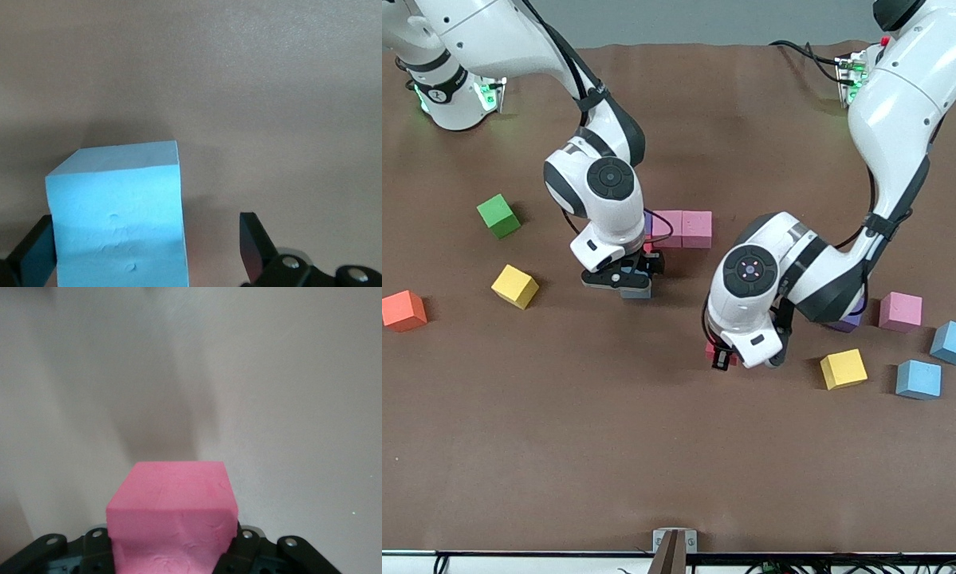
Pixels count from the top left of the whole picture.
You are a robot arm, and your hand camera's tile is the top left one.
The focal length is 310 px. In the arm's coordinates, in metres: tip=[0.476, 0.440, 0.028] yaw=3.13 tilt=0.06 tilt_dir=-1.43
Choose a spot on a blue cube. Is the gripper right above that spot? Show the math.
Blue cube: at (117, 219)
Spot straight below the gripper: (149, 218)
Gap right in the image: about -0.012 m
Gap up in the image: about 0.012 m
Image right, in the arm's axes = (cos(yaw), sin(yaw)) = (cos(3.13), sin(3.13)) = (-1.000, 0.012)
Image up, in the arm's axes = (-sin(yaw), cos(yaw)) = (-0.012, -1.000)
Move = gap right * image right + gap up * image up = -0.012 * (-1.000, 0.012) + 0.012 * (-0.012, -1.000) = (0.012, -0.012) m
Target = tip + move = (0.476, 0.440) + (0.012, -0.012) = (0.488, 0.428) m
Distance to move = sqrt(0.012^2 + (-0.012)^2) = 0.017 m
Lined up (within 0.02 m)? 0.017 < 0.02, so yes
